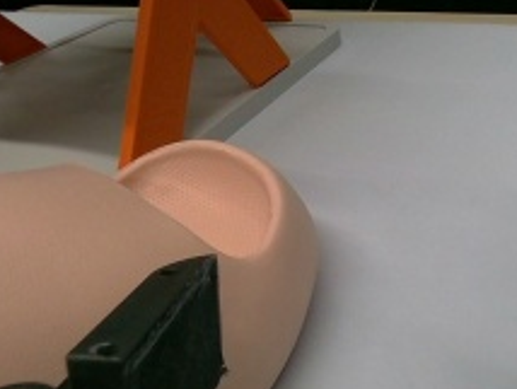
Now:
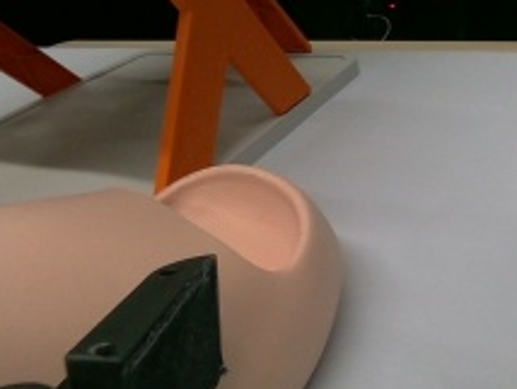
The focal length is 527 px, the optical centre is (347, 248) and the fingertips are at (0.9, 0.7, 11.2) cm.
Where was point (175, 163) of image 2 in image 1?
[140, 136]
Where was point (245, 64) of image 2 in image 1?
[218, 31]
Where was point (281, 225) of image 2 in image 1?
[251, 207]
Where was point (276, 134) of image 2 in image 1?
[252, 107]
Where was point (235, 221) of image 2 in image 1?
[202, 201]
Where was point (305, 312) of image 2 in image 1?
[276, 302]
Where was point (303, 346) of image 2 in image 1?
[274, 338]
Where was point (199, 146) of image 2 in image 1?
[167, 118]
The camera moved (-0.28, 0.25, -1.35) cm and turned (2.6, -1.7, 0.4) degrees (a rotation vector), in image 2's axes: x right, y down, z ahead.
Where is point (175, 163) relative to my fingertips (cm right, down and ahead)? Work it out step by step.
Same point in image 1: (140, 136)
Lens distortion: small
Corrected for the turn = (140, 136) rotated by (-2.6, 1.7, -0.4) degrees = (159, 163)
Shift in x = 159 - 175 = -16 px
Pixels from centre = 159 - 347 = -188 px
Depth = (focal length × move right - pixels from centre × move ahead) / shift = (527 × (-0.28) - (-188) × (-1.35)) / (-16) = (-147.56 - 253.8) / (-16) = -401.36 / (-16) = 25.1 cm
Right of the camera = (x - centre x) × depth / focal length = (175 - 347) × 25.1 / 527 = -8.2 cm
Down from the camera = (y - centre y) × depth / focal length = (163 - 248) × 25.1 / 527 = -4.0 cm
From the fingertips = (right, down, depth) - fingertips = (-8.2, -4.0, 25.1) - (0.9, 0.7, 11.2) = (-9.1, -4.7, 13.9) cm
Is that point where the fingertips would close? no
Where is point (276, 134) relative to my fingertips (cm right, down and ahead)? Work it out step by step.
Same point in image 1: (252, 107)
Lens distortion: small
Corrected for the turn = (252, 107) rotated by (-2.6, 1.7, -0.4) degrees = (268, 134)
Shift in x = 268 - 276 = -8 px, too small to triangulate
Depth by eye ≈ 32.4 cm
Right of the camera = (x - centre x) × depth / focal length = (276 - 347) × 32.4 / 527 = -4.4 cm
Down from the camera = (y - centre y) × depth / focal length = (134 - 248) × 32.4 / 527 = -7.0 cm
From the fingertips = (right, down, depth) - fingertips = (-4.4, -7.0, 32.4) - (0.9, 0.7, 11.2) = (-5.3, -7.7, 21.2) cm
Is that point where the fingertips would close? no
